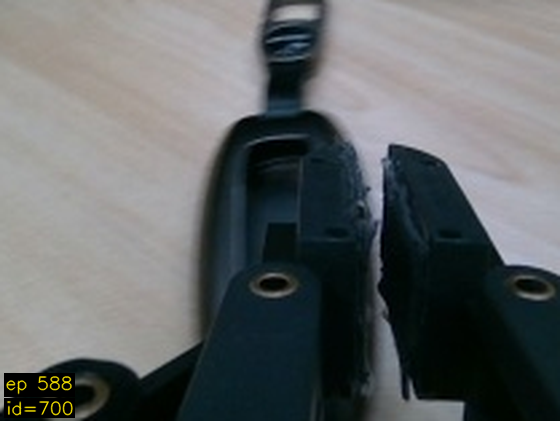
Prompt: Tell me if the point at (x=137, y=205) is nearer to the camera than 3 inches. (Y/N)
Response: N

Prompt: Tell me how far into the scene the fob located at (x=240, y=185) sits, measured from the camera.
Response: Around 5.2 inches.

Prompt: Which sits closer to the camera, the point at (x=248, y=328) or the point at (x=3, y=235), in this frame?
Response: I'd say the point at (x=248, y=328).

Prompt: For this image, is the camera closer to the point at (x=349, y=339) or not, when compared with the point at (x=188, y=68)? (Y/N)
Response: Y

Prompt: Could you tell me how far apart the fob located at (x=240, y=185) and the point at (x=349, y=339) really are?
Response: Estimated: 2.4 inches.

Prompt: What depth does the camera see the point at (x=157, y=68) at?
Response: Roughly 7.5 inches.

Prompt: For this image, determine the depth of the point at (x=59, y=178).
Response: It's about 6.7 inches away.

